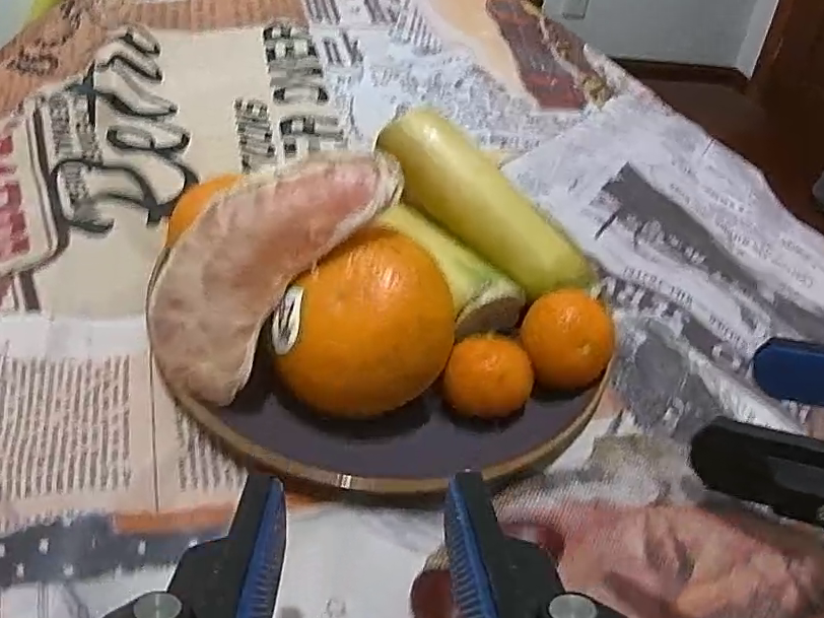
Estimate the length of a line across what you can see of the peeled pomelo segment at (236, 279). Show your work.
Real span ≈ 9.6 cm
Edges: (162, 371), (342, 151)
Span in the image = √((342 - 162)² + (371 - 151)²) = 284 px
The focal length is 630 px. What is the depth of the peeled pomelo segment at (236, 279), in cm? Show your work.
Depth = focal length · real span / span in the image = 630 · 9.6 / 284 = 21.3 cm
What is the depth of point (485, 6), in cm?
57.7
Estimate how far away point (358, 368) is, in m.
0.196
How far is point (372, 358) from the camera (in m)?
0.195
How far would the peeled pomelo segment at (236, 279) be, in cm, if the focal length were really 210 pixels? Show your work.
Depth = focal length · real span / span in the image = 210 · 9.6 / 284 = 7.1 cm
